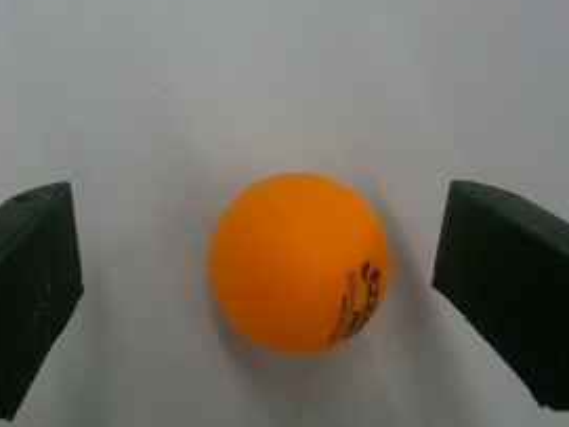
Operator: What distance separates the ball at pixel (x=299, y=261) from the camera? Report lengths in mm. Digits only.
Robot: 88
Operator: I want to know how far the surface at (x=559, y=190) is from the camera. Report lengths in mm. Digits only.
Robot: 133
Operator: Distance of the surface at (x=345, y=198) from the lens? Report lengths in mm. Digits only.
Robot: 94
Operator: At what distance from the camera does the surface at (x=267, y=55) appear? Report lengths in mm. Digits only.
Robot: 134
Operator: Distance of the surface at (x=301, y=169) from the lens? Report lengths in mm. Digits only.
Robot: 130
Operator: Quick one: depth of the surface at (x=265, y=165)? Report lengths in mm. Digits only.
Robot: 129
